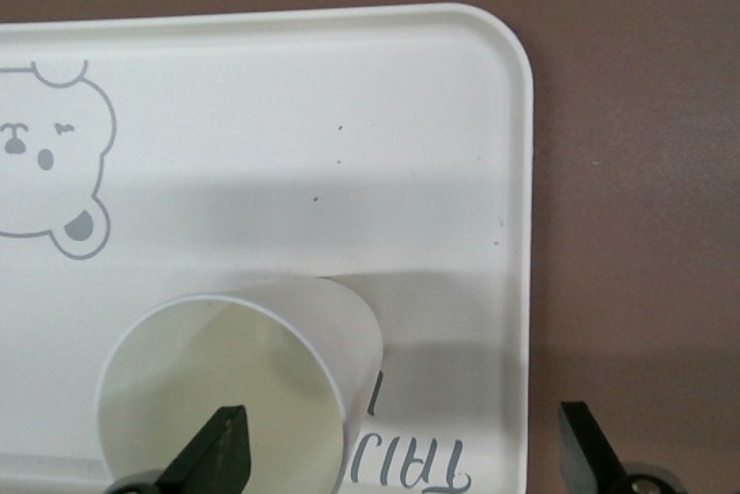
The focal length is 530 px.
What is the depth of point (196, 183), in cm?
23.1
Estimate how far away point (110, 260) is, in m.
0.240
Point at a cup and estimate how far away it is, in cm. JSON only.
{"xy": [289, 349], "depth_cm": 22.9}
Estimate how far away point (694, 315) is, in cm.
20.9
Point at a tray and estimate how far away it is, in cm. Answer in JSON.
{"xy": [225, 151], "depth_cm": 22.9}
